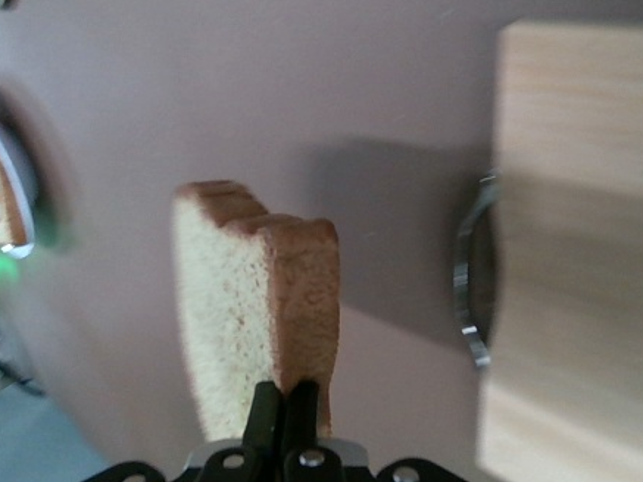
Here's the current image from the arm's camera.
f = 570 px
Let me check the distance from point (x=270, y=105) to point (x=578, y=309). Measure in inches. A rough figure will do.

8 inches

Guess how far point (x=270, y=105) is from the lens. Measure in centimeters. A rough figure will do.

33 centimeters

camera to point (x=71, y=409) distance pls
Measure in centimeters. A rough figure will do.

100 centimeters

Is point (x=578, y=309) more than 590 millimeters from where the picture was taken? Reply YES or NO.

NO

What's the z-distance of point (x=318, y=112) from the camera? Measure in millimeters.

306 millimeters

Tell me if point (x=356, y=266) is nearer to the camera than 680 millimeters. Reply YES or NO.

YES

